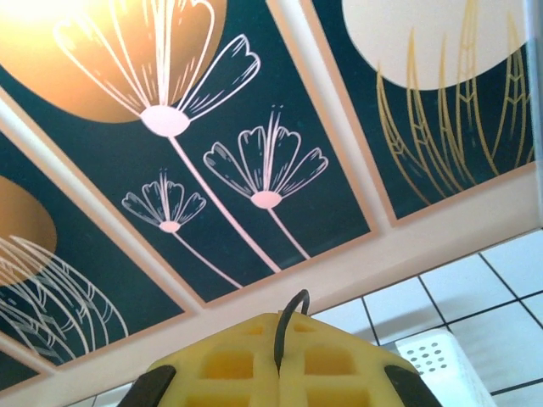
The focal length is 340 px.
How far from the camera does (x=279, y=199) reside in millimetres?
483

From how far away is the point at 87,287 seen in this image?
1.802ft

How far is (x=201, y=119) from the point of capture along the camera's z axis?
16.29 inches

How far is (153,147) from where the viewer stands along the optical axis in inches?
16.87

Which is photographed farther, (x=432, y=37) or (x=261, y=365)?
(x=432, y=37)

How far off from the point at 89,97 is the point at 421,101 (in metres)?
0.403

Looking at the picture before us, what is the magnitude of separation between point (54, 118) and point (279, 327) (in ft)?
1.436

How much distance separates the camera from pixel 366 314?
548 millimetres

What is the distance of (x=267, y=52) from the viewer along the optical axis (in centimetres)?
37.8

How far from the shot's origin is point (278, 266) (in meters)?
0.550

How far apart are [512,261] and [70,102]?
0.639 metres

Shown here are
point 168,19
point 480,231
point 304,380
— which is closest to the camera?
point 304,380

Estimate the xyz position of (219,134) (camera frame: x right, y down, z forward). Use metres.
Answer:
(-0.066, -0.092, 0.425)

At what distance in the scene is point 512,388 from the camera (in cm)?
38.5

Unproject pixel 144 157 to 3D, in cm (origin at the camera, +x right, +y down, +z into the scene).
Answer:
(-16.5, -6.5, 43.6)

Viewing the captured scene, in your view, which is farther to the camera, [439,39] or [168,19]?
[439,39]

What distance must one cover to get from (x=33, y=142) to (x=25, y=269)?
22.7cm
